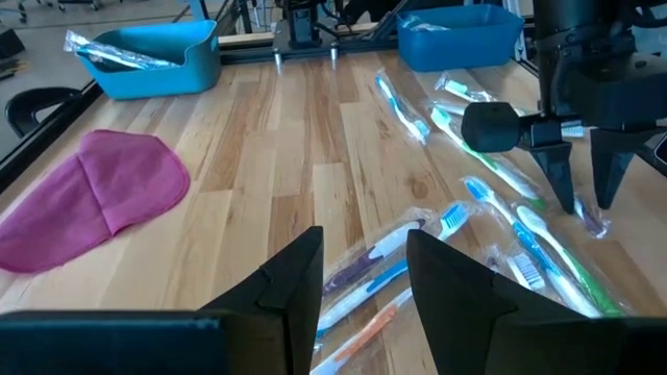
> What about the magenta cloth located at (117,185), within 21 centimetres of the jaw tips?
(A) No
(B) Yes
(A)
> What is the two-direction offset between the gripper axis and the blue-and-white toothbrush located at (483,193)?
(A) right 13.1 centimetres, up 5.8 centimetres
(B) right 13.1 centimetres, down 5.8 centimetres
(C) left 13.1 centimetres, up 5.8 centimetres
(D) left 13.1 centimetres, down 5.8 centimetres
(B)
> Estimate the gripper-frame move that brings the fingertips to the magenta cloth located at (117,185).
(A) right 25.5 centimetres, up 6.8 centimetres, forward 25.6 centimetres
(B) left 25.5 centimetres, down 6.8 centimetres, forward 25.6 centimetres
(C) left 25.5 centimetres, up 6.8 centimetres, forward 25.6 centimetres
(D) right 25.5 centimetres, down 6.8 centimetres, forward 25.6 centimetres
(B)
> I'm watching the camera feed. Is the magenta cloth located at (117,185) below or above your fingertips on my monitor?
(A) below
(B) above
(B)
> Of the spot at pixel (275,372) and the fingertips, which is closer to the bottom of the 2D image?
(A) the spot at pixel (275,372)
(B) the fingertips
(A)
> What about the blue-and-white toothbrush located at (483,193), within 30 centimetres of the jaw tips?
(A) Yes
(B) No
(A)
